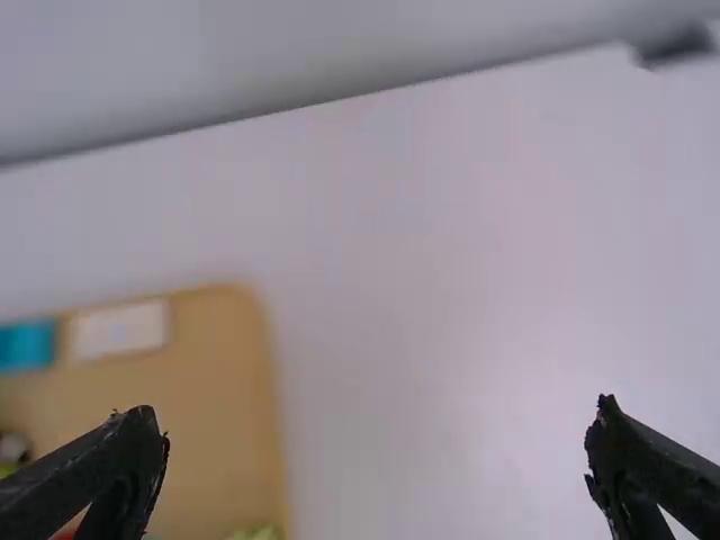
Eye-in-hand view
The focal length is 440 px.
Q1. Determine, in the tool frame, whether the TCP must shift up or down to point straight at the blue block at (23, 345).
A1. Down

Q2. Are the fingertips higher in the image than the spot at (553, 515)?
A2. Yes

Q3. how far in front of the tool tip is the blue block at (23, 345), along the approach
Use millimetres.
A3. 175mm

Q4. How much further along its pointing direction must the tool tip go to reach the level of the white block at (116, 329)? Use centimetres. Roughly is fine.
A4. 19cm

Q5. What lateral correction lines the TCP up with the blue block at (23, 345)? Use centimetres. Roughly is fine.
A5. Left 24cm

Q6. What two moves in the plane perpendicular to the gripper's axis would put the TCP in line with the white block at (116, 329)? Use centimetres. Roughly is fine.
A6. Left 18cm; down 10cm

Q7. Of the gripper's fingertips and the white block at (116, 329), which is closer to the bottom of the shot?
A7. The gripper's fingertips

